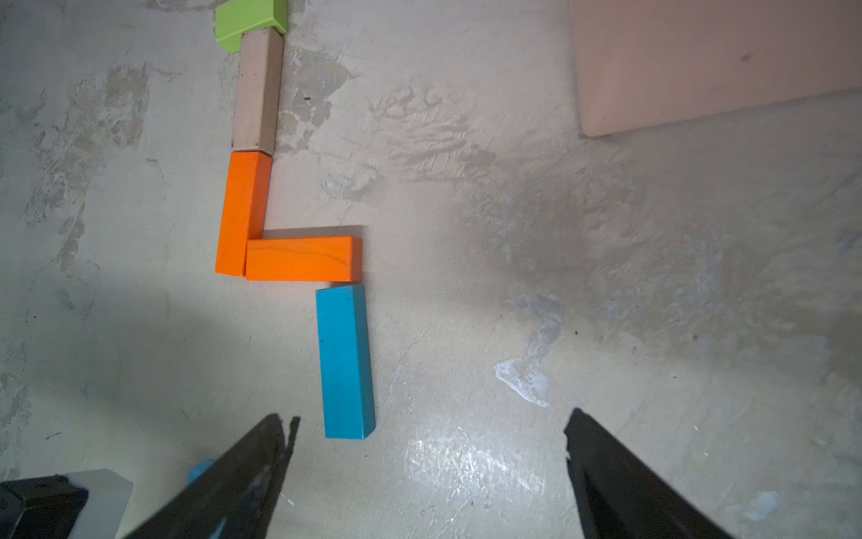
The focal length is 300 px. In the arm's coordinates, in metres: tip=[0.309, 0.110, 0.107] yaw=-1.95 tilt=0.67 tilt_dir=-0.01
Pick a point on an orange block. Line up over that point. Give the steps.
Orange block: pixel (247, 192)
Where the gripper would land: (469, 382)
Offset right in the image ≈ -0.165 m
Offset up in the image ≈ 0.124 m
Image right, in the arm's axes = (cos(yaw), sin(yaw)) = (cos(-1.95), sin(-1.95)) = (-0.370, -0.929)
Image up, in the arm's axes = (-sin(yaw), cos(yaw)) = (0.929, -0.370)
Move = offset right * image right + offset up * image up = -0.165 * (-0.370, -0.929) + 0.124 * (0.929, -0.370) = (0.176, 0.107) m
Goal = tip + move = (0.309, 0.110) + (0.176, 0.107) = (0.485, 0.217) m
Length of the move = sqrt(0.176^2 + 0.107^2) = 0.206 m
Lined up before the move (within 0.02 m)? 0.206 >= 0.02, so no
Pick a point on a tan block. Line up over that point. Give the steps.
Tan block: pixel (258, 85)
Where the gripper would land: (469, 382)
Offset right in the image ≈ -0.157 m
Offset up in the image ≈ 0.202 m
Image right, in the arm's axes = (cos(yaw), sin(yaw)) = (cos(-1.95), sin(-1.95)) = (-0.370, -0.929)
Image up, in the arm's axes = (-sin(yaw), cos(yaw)) = (0.929, -0.370)
Move = offset right * image right + offset up * image up = -0.157 * (-0.370, -0.929) + 0.202 * (0.929, -0.370) = (0.246, 0.071) m
Goal = tip + move = (0.309, 0.110) + (0.246, 0.071) = (0.555, 0.181) m
Length of the move = sqrt(0.246^2 + 0.071^2) = 0.256 m
Lined up before the move (within 0.02 m)? 0.256 >= 0.02, so no
